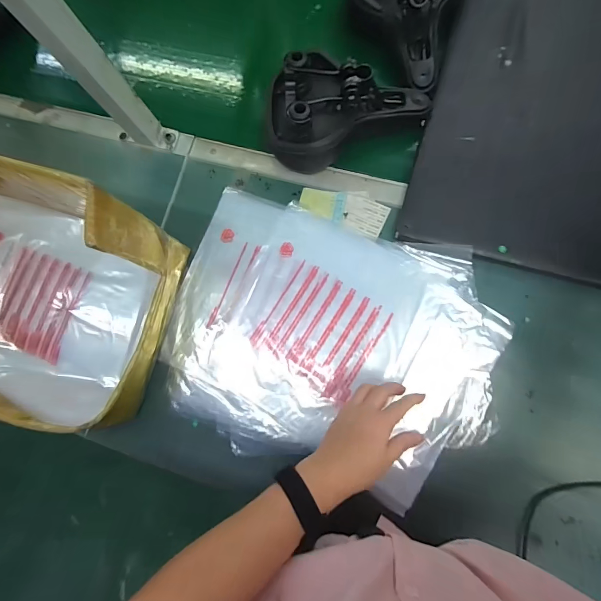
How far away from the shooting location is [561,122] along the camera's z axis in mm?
517

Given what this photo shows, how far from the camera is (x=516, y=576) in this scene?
10.98 inches

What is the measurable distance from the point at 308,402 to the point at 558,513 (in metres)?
0.362

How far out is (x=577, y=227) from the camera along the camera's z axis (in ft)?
1.579

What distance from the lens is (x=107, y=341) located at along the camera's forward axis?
21.87 inches

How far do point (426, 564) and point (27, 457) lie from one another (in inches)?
60.92

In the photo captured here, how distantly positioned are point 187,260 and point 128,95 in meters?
0.261

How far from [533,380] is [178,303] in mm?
556

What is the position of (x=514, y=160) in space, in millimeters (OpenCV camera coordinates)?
(327, -214, 523)

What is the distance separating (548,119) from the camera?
52.3 cm

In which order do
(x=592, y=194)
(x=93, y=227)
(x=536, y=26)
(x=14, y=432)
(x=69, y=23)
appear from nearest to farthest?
1. (x=93, y=227)
2. (x=69, y=23)
3. (x=592, y=194)
4. (x=536, y=26)
5. (x=14, y=432)

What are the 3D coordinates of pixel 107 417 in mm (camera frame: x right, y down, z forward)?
(-267, 162, 475)

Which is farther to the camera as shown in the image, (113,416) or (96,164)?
(96,164)

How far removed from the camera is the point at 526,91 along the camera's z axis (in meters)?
0.534

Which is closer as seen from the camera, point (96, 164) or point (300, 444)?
point (300, 444)

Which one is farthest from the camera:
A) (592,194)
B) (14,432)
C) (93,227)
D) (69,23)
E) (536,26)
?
(14,432)

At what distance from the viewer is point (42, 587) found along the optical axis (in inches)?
49.36

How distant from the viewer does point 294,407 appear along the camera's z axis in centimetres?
52.4

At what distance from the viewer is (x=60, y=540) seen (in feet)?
4.204

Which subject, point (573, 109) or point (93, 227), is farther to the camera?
point (573, 109)

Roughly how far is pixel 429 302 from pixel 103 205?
0.448m

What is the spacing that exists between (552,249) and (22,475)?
1784 mm

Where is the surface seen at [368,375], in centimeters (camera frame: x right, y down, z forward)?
(10.3, 11.3, 51.7)
